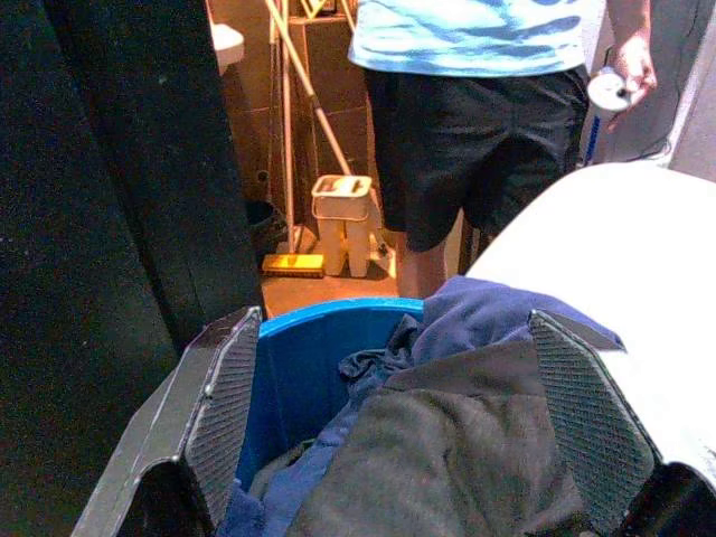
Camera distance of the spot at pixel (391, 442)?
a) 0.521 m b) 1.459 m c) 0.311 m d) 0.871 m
c) 0.311 m
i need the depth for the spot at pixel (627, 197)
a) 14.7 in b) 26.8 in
a) 14.7 in
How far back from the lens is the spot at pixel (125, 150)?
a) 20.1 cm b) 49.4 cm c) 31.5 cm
b) 49.4 cm
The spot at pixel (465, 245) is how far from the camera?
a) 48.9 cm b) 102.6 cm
b) 102.6 cm
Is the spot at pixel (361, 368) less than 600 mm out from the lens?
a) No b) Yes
b) Yes
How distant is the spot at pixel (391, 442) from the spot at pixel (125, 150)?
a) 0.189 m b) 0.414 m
b) 0.414 m
